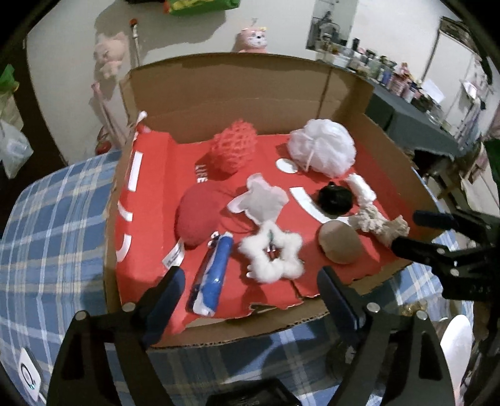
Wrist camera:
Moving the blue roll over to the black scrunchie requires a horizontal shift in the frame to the right.
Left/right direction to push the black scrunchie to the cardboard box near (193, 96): left.
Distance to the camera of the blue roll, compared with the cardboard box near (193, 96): closer.
